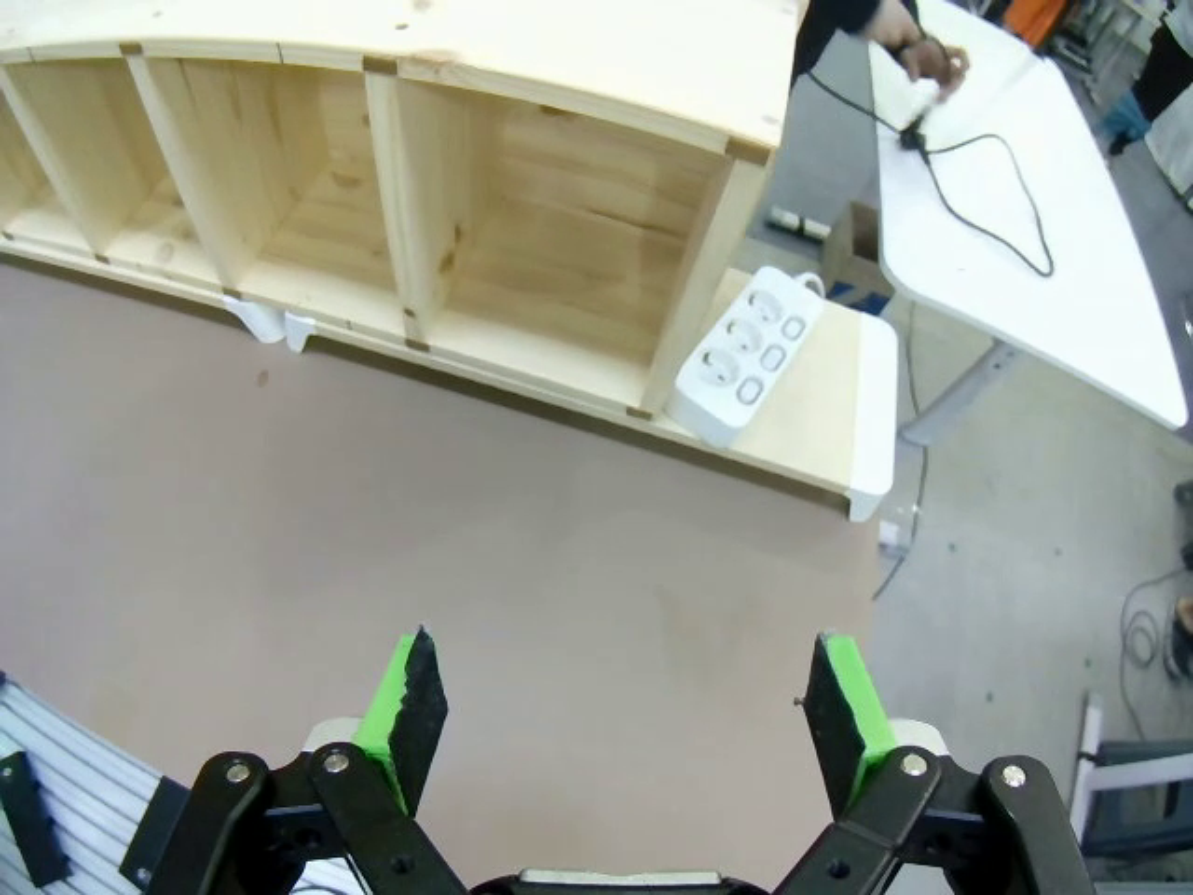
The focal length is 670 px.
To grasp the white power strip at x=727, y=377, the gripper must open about 6.9 cm.
